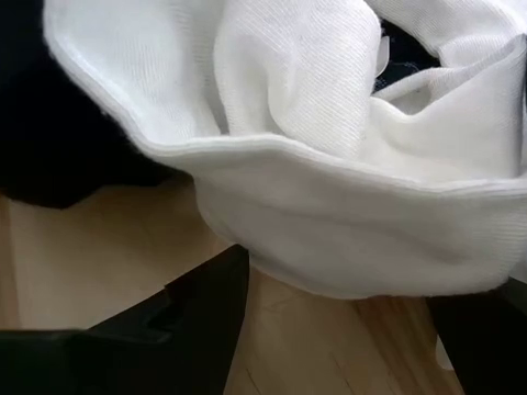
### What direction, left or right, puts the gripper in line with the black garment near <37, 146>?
left

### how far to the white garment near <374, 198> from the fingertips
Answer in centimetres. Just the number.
5

